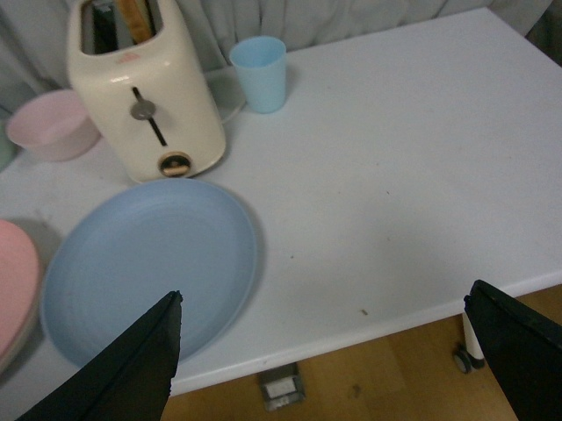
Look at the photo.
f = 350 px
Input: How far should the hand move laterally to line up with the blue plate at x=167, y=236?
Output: 14.2 cm to the left.
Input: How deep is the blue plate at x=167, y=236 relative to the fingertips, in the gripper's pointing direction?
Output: 26.4 cm.
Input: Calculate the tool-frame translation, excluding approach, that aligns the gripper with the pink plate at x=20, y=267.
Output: 30.6 cm to the left, then 18.0 cm down.
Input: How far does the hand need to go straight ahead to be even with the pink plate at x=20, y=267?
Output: 23.5 cm.
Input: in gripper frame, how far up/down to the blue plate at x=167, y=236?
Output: 15.6 cm down.
